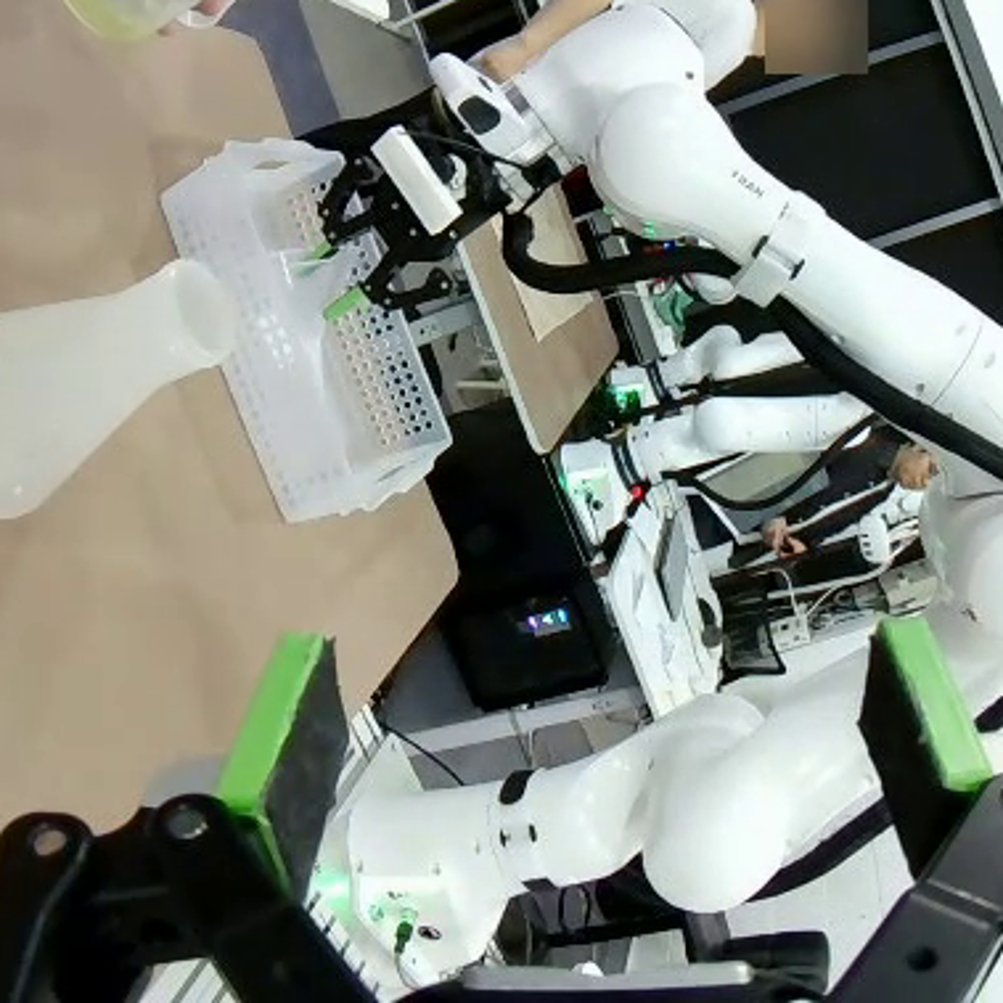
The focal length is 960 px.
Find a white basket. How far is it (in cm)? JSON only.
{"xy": [337, 406], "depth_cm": 82.5}
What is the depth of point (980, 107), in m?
4.194
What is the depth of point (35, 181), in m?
0.514
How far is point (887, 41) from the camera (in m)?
4.296
